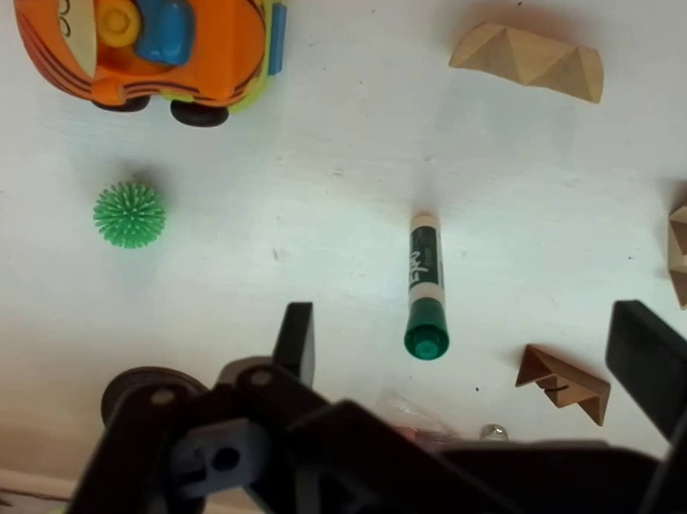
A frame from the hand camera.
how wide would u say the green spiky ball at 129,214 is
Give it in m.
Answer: The breadth of the green spiky ball at 129,214 is about 0.040 m.
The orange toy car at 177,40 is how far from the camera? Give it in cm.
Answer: From where the picture was taken, the orange toy car at 177,40 is about 23.7 cm away.
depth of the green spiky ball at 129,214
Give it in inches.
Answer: The distance from the camera to the green spiky ball at 129,214 is 11.8 in.
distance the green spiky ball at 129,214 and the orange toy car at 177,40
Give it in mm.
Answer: distance from the green spiky ball at 129,214 to the orange toy car at 177,40 is roughly 106 mm
